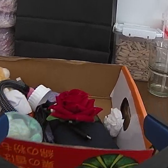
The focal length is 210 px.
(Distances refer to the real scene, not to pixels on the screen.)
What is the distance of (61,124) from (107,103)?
0.157 metres

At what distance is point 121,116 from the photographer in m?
0.283

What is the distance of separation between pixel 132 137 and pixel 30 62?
0.792 feet

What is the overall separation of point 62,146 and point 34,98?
12.8cm

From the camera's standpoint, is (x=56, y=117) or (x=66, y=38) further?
(x=66, y=38)

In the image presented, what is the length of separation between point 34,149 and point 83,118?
0.258 feet

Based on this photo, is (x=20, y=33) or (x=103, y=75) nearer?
(x=103, y=75)

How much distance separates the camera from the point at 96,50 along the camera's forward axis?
48.9 cm

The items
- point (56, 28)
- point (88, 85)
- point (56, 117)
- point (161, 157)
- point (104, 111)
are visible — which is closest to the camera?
point (161, 157)

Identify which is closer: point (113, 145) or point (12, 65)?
point (113, 145)

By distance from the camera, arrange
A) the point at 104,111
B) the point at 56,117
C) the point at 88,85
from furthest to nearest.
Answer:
1. the point at 88,85
2. the point at 104,111
3. the point at 56,117

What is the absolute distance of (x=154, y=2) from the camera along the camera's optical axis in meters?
0.522

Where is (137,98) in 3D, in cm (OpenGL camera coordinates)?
(6.8, -1.9, -25.4)

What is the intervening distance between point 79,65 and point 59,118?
0.159m

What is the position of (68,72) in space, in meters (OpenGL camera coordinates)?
(-0.029, 0.021, -0.383)

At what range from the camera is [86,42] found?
0.489 meters

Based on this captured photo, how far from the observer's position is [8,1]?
0.508 meters

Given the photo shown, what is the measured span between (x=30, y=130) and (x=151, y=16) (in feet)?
1.554

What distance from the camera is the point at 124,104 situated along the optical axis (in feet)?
1.004

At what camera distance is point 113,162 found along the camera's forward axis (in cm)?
17.2

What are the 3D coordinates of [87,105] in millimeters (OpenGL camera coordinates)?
(4, -25, -242)

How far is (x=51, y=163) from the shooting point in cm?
17.6

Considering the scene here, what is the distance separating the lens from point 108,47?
479 millimetres
